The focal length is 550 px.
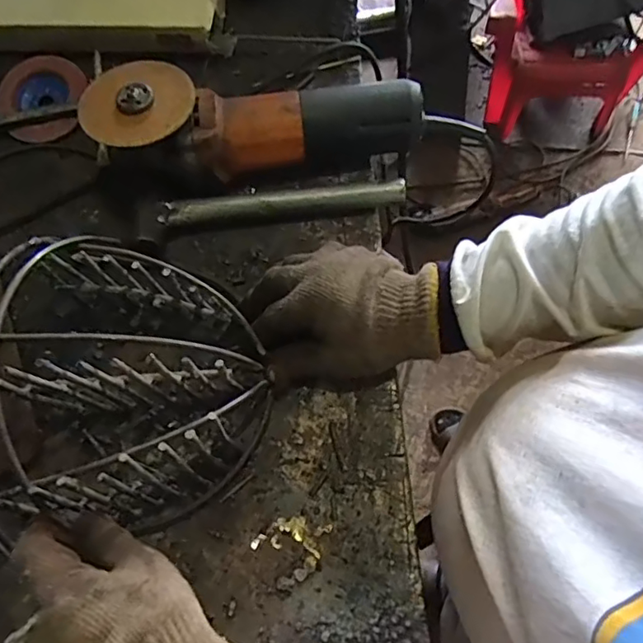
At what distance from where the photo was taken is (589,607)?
8.20 inches

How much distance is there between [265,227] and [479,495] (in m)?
0.294

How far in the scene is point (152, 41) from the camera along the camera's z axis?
0.566m

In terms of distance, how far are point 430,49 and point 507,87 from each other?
243 mm

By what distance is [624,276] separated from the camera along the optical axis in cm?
32.8

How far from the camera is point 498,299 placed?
36.8cm

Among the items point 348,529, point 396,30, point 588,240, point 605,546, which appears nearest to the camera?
point 605,546

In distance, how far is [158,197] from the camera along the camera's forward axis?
0.501 metres

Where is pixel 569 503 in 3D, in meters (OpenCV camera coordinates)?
(0.114, 0.083, 0.255)

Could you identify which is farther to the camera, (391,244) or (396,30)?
(396,30)

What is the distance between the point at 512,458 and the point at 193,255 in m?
0.320

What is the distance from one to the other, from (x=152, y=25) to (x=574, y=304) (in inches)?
18.80

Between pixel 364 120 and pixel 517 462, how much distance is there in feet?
1.036

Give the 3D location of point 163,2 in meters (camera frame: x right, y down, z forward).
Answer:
(-0.156, -0.316, 0.550)

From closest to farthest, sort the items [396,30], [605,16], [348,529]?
[348,529]
[605,16]
[396,30]

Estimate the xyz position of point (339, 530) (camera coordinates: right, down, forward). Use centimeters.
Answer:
(1.3, 14.9, 39.4)

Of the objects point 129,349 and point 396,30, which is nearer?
point 129,349

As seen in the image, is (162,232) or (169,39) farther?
(169,39)

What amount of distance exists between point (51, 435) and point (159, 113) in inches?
10.74

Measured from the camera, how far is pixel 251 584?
384 mm

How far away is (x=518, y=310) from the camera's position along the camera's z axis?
1.208ft

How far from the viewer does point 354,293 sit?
0.398 metres

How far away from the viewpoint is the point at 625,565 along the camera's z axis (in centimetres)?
21.2
